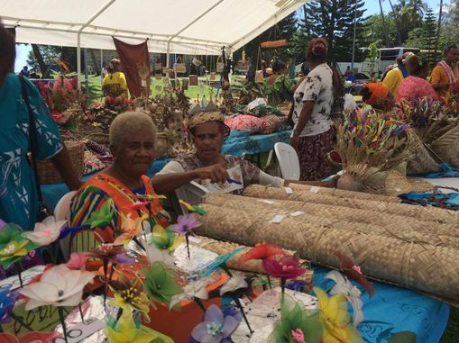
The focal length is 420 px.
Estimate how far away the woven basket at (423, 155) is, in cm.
308.8
